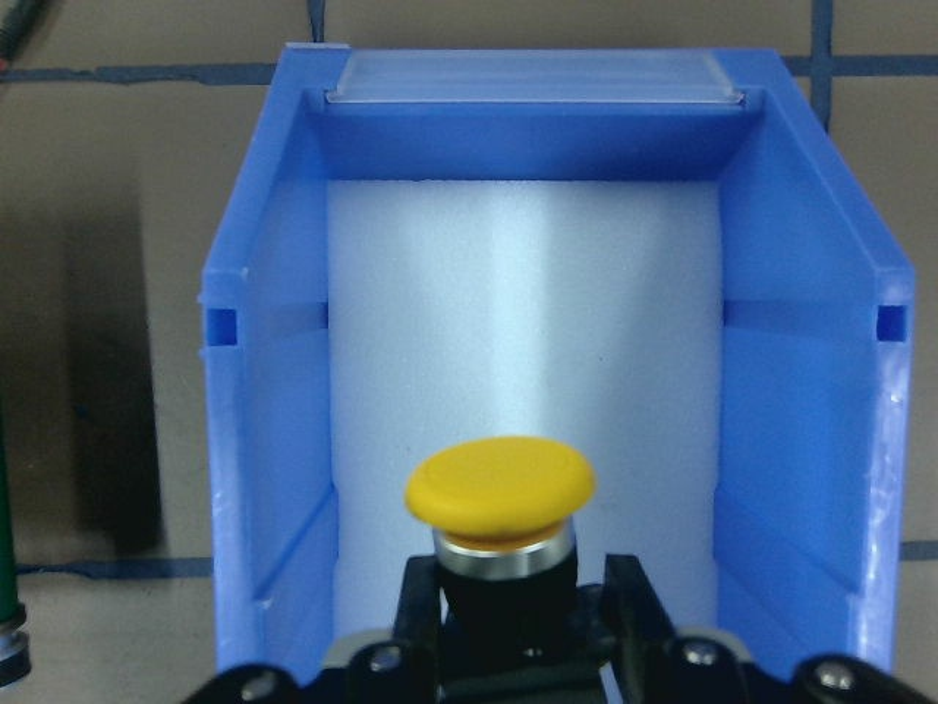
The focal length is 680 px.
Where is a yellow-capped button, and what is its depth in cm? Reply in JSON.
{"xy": [493, 492], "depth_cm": 14.2}
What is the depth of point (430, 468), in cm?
15.2
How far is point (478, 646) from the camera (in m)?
0.139
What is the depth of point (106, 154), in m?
0.322
